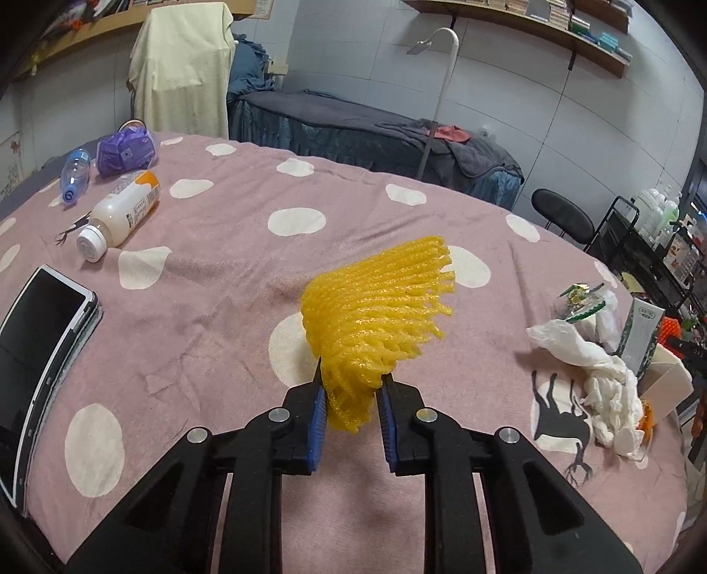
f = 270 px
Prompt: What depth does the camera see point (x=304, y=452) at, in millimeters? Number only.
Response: 65

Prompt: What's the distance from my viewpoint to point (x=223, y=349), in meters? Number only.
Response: 0.171

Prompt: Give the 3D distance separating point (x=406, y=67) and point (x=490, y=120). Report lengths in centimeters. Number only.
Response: 64.1

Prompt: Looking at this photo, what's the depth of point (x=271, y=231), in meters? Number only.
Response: 0.291

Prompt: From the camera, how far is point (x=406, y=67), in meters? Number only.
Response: 1.195

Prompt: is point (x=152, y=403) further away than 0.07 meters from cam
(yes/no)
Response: Yes

